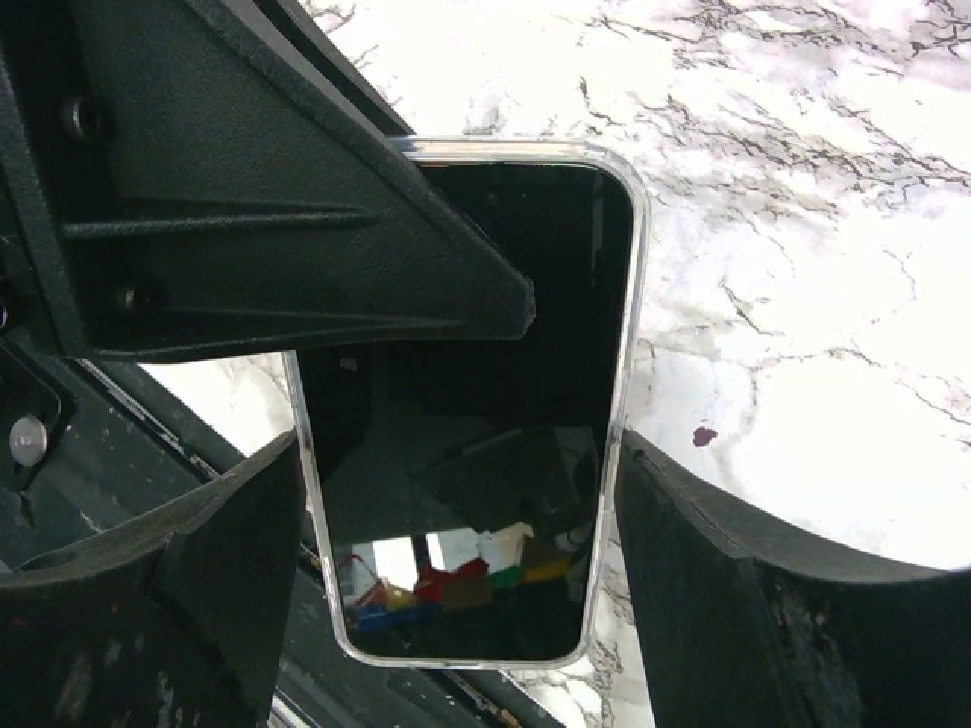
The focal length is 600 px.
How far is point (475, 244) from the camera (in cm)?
10.8
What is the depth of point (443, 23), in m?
0.286
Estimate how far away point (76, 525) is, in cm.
34.4
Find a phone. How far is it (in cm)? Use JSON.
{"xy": [460, 458], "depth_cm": 14.1}
